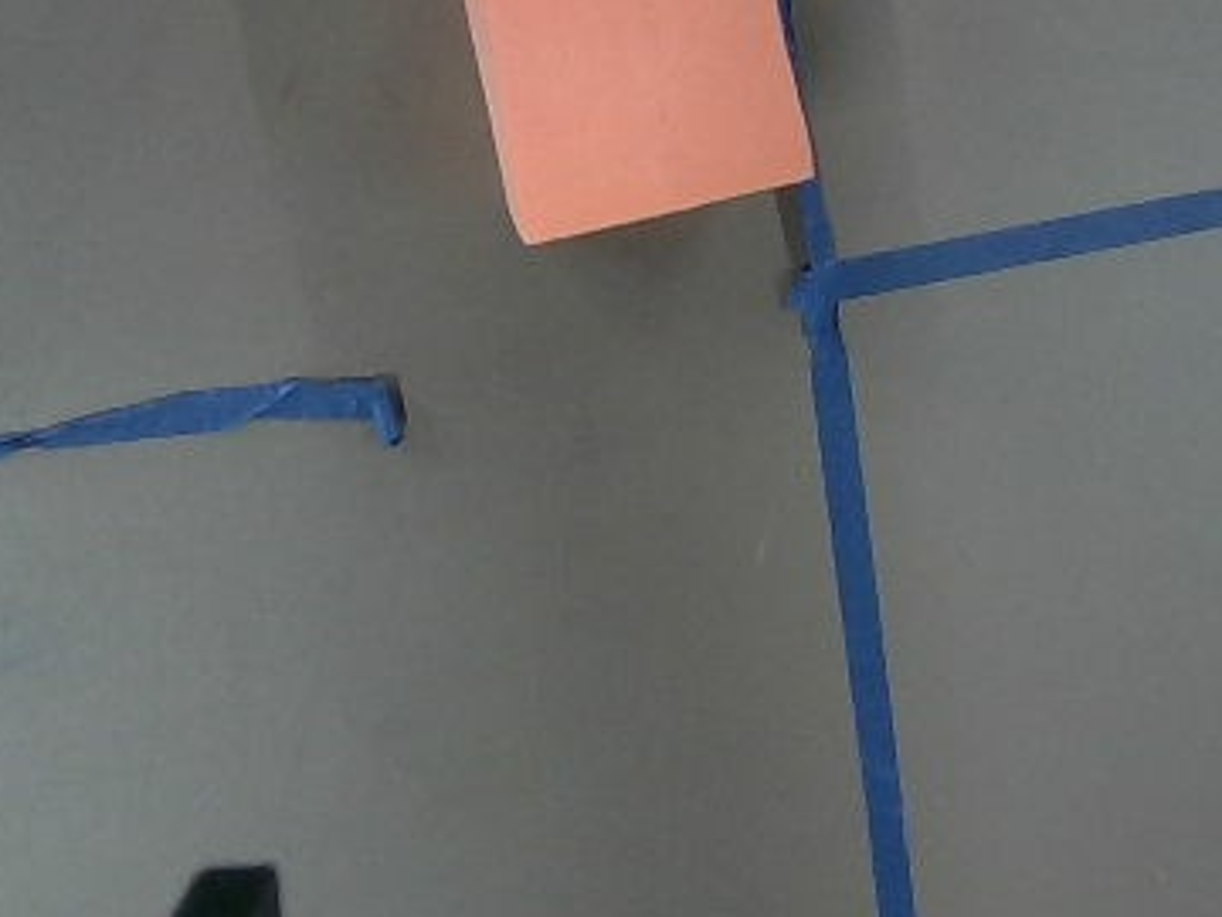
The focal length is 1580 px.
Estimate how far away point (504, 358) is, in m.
0.37
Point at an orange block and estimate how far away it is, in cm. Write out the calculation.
Location: (622, 8)
Opposite edges: (482, 86), (778, 22)
Apparent size = √((778 - 482)² + (86 - 22)²) = 303 px
True size ≈ 5.8 cm
Depth = focal length × true size / apparent size = 1580 × 5.8 / 303 = 30.2 cm
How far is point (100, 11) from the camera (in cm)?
34.2
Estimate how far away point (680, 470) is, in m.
0.38
